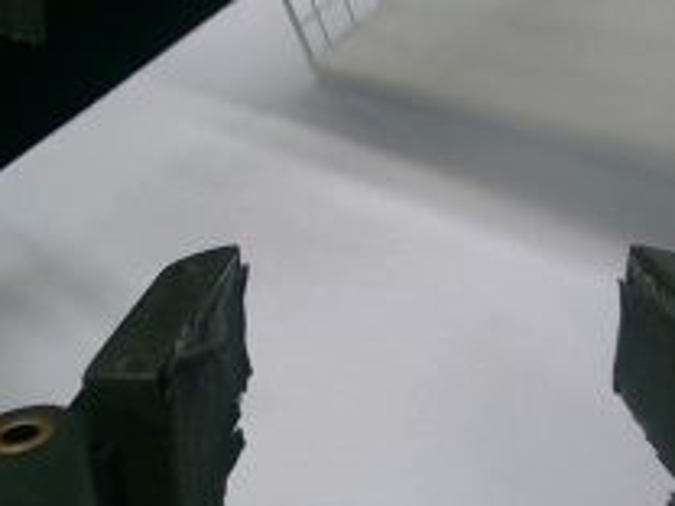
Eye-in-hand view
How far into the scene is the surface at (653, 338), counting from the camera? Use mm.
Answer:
The camera is 88 mm from the surface at (653, 338).
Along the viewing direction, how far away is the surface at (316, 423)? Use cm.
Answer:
Somewhere near 27.2 cm.
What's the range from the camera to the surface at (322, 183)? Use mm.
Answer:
About 377 mm from the camera.
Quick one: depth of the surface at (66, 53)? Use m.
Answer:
Somewhere near 1.099 m.
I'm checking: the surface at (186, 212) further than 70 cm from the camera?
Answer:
No.
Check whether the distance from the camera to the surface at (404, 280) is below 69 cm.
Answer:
Yes.
